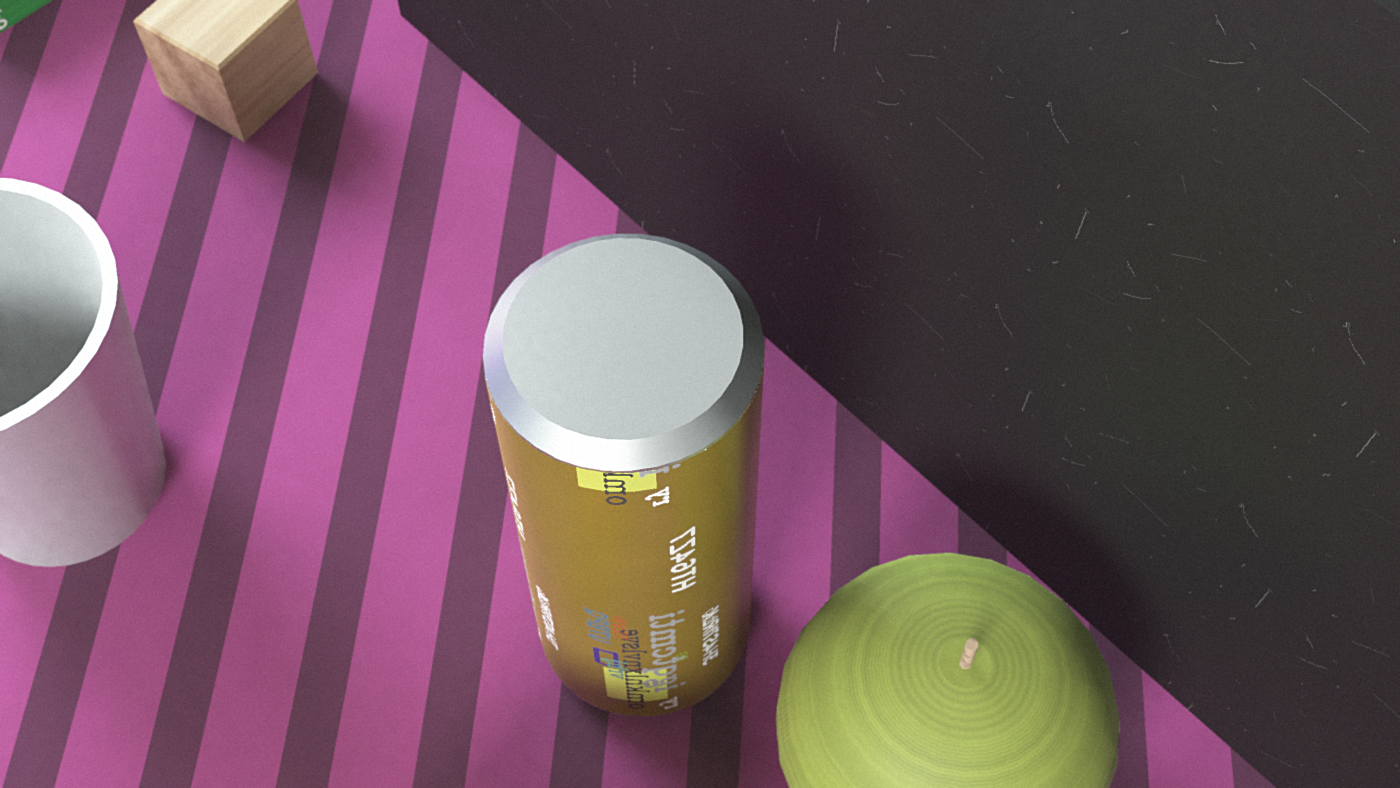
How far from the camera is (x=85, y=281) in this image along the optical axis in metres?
0.419

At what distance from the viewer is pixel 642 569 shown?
34.5cm

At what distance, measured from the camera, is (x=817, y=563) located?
44.3cm

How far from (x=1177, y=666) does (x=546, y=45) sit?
233 mm

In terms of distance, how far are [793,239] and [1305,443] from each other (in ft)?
0.489

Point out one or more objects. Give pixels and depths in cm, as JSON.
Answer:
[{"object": "cube", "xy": [228, 57], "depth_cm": 48.9}]

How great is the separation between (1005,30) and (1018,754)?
144 mm

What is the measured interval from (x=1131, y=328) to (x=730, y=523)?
8.9cm

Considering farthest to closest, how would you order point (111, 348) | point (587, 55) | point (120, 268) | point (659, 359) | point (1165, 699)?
point (120, 268) → point (587, 55) → point (1165, 699) → point (111, 348) → point (659, 359)

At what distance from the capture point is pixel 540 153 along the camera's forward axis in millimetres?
513

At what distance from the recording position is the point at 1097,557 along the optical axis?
1.344 feet

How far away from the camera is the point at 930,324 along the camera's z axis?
1.320ft

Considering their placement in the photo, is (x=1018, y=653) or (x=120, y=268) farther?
(x=120, y=268)

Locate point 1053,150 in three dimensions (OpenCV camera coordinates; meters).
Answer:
(0.067, -0.046, 0.325)

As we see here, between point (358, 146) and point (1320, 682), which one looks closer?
point (1320, 682)

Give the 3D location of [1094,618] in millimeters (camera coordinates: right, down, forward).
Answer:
(99, 56, 430)

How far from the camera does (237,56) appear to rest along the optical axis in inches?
19.32

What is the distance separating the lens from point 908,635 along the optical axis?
0.359 meters
